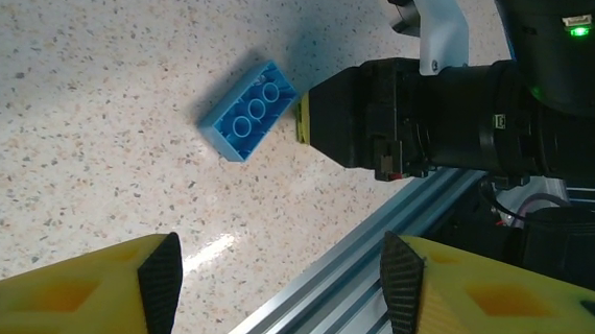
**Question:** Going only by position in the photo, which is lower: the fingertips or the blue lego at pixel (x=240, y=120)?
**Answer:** the fingertips

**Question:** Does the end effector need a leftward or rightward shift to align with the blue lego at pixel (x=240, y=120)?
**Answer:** left

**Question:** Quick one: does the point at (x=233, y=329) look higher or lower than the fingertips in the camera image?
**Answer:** lower

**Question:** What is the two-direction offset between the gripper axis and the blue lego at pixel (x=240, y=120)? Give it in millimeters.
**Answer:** left 27 mm, then down 51 mm

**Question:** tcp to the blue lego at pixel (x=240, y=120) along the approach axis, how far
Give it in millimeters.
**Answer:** 156 mm

